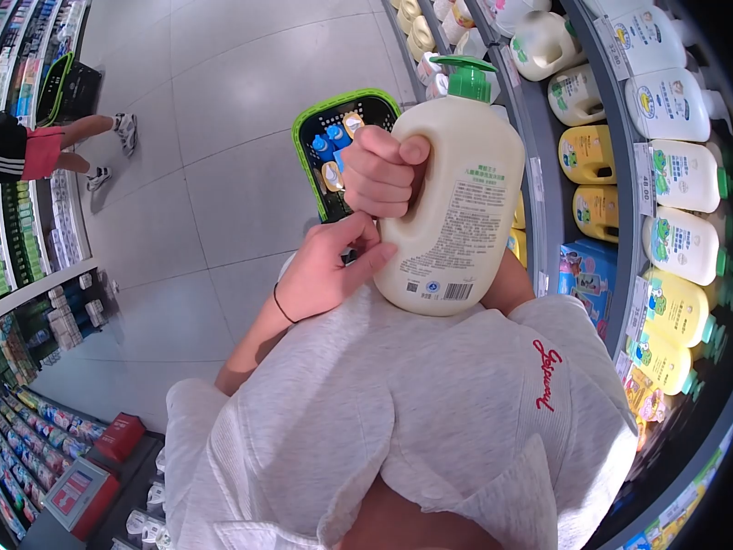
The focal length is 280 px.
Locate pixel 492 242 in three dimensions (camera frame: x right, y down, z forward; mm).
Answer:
(112, -28, 231)

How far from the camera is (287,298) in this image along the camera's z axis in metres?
0.259

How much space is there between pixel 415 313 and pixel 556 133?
0.616 meters

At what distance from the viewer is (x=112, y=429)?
58.17 inches

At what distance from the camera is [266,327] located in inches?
10.86

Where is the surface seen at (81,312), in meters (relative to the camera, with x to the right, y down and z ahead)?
(-1.894, 0.264, 1.146)

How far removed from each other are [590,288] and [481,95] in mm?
561

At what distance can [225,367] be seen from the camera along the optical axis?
0.323 metres

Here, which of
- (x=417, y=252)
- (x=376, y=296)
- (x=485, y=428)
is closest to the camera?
(x=485, y=428)

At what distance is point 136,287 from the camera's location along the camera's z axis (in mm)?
1391

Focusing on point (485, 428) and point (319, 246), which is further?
point (319, 246)

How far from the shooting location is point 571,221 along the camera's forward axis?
0.582 meters

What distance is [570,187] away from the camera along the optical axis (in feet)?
1.837

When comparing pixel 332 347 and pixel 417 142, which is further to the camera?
pixel 332 347

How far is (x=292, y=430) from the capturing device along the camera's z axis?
0.184m

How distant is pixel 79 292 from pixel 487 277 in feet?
7.119

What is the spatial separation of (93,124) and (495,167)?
147.1 cm

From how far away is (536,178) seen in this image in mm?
542

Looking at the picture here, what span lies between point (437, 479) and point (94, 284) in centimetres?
208.3

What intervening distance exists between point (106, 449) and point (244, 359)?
246.7 cm

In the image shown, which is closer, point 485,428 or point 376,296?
point 485,428

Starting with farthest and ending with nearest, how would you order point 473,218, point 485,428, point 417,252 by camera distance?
point 417,252
point 473,218
point 485,428

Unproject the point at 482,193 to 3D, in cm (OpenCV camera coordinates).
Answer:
(9.3, -6.3, 20.2)
